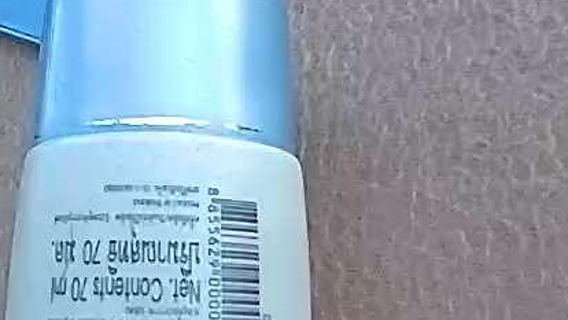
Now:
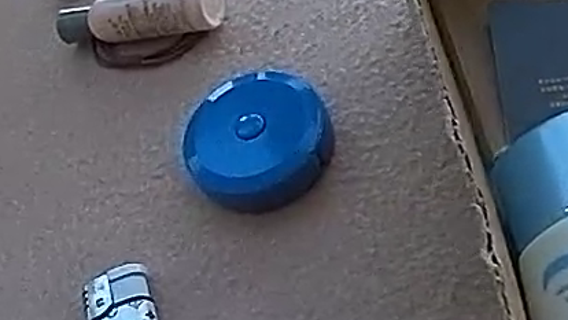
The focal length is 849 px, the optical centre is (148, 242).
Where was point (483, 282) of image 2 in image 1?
out of view
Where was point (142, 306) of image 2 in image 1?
out of view
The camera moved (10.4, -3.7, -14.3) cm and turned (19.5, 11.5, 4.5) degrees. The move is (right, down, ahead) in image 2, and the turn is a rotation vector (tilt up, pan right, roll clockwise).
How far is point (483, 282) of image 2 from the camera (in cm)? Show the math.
Same point in image 1: out of view, so can't triangulate
Depth ≈ 22.6 cm
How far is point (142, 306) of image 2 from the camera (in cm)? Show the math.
Same point in image 1: out of view, so can't triangulate
Depth ≈ 26.3 cm
